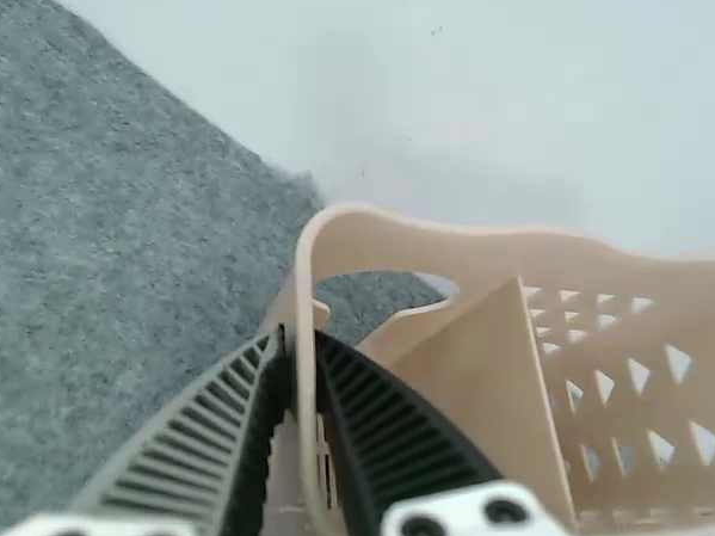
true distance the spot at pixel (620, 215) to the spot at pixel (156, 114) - 26.7 centimetres
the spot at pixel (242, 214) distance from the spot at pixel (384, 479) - 24.0 centimetres
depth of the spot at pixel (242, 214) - 30.7 centimetres
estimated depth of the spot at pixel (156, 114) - 29.8 centimetres
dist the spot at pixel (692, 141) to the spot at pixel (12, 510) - 33.4 centimetres
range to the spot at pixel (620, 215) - 31.2 centimetres
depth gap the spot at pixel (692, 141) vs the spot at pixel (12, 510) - 8.3 centimetres
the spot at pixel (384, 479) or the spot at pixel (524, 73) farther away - The spot at pixel (524, 73)
